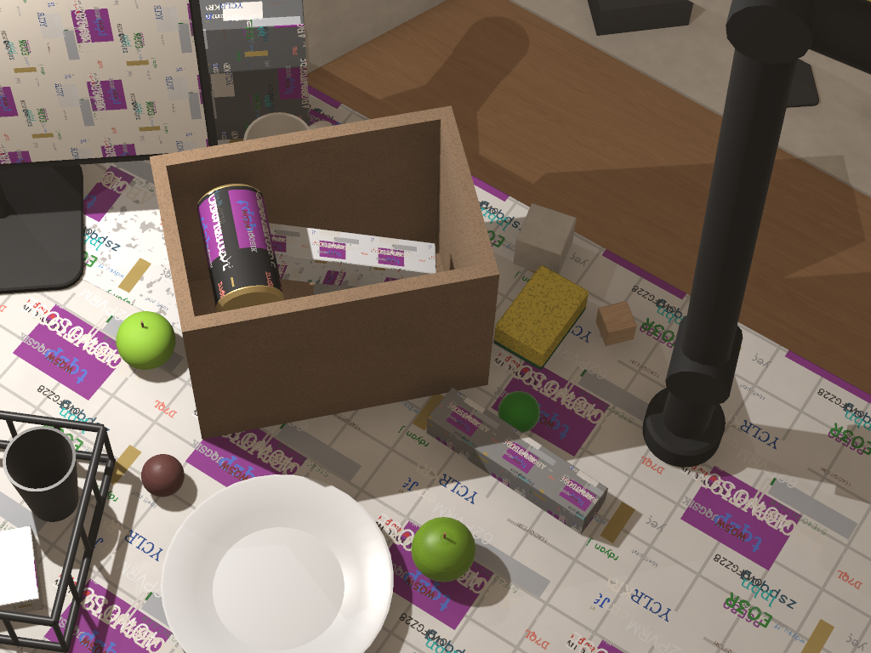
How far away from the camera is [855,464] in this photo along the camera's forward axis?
6.242 ft

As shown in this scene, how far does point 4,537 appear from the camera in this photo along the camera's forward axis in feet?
5.932

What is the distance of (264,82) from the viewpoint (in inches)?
78.74

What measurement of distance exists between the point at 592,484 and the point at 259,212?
0.423m

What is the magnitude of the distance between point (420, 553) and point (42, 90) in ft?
1.905

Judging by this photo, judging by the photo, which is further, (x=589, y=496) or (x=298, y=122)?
(x=298, y=122)

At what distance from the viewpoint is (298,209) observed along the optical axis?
1.915m

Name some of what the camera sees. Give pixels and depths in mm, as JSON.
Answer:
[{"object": "box", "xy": [348, 257], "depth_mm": 1876}]

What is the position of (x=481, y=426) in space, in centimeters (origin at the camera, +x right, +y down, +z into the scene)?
(4.7, 10.0, 187.3)

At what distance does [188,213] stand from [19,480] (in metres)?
0.313

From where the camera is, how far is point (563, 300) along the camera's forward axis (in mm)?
1949

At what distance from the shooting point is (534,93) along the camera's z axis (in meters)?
3.255

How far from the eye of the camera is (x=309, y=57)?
10.583 ft

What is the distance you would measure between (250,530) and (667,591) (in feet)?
1.361

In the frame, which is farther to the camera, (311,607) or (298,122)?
(298,122)

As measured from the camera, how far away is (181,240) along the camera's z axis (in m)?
1.915

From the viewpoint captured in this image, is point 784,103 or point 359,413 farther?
point 359,413

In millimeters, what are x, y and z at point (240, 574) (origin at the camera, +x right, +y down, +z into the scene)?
(-191, 242, 1822)
